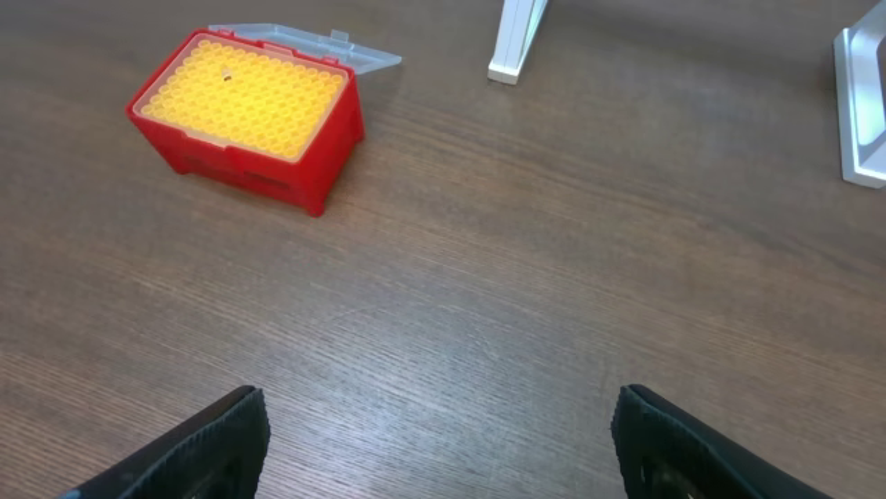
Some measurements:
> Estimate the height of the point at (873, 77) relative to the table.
2.0 centimetres.
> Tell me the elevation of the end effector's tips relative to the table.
17.4 centimetres.
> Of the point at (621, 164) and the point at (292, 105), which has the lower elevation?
The point at (621, 164).
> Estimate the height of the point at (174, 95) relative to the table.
5.8 centimetres.
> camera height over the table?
27.6 centimetres.
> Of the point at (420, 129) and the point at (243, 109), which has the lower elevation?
The point at (420, 129).
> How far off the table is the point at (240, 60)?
5.9 centimetres.
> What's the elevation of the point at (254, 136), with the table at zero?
5.7 centimetres.
